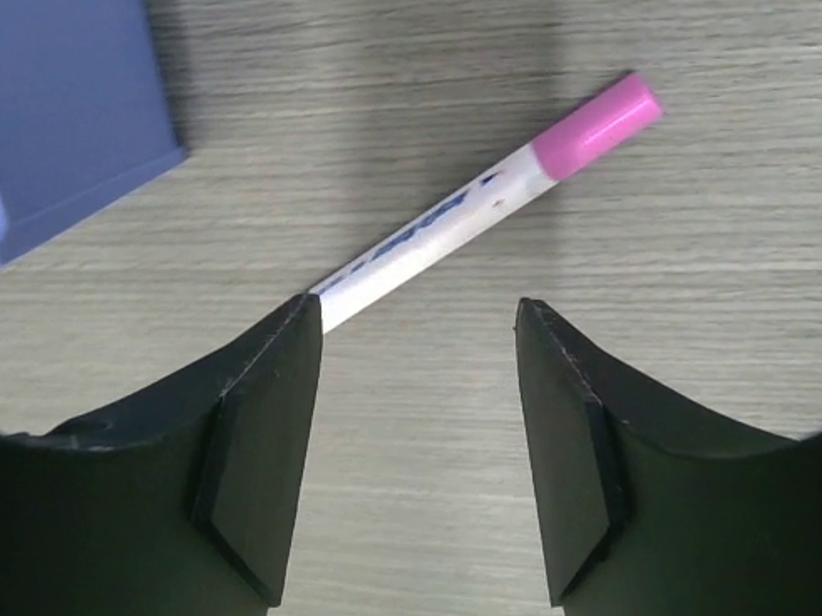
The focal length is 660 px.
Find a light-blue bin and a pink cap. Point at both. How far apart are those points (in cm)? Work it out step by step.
Light-blue bin: at (29, 109), depth ~ 12.8 cm
Pink cap: at (628, 107), depth ~ 15.3 cm
Offset across the image ~ 12.5 cm
Depth offset = 15.3 - 12.8 = 2.5 cm
Straight-line distance = sqrt(offset across the image**2 + depth offset**2) = sqrt(12.5**2 + 2.5**2) = 12.7 cm
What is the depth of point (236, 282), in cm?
20.1
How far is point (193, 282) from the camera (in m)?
0.204
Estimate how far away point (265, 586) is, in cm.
10.2
